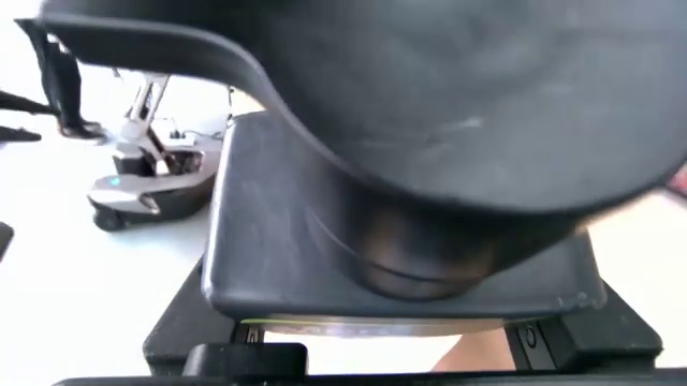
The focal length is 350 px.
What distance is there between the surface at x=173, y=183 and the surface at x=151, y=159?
0.141 metres

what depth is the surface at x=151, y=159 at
1.454 metres

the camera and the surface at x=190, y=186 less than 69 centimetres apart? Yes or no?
no

